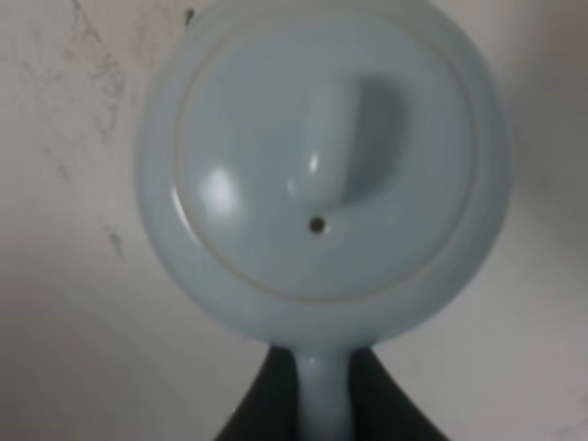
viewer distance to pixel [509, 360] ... 26.3 centimetres
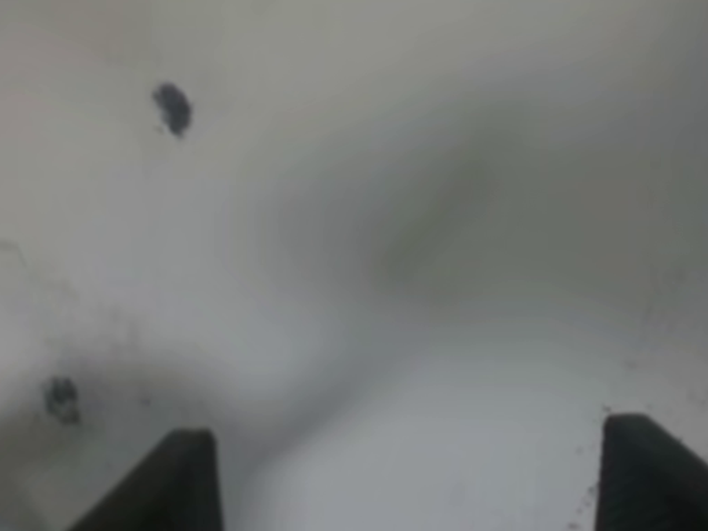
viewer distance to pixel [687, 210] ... 19.4 centimetres
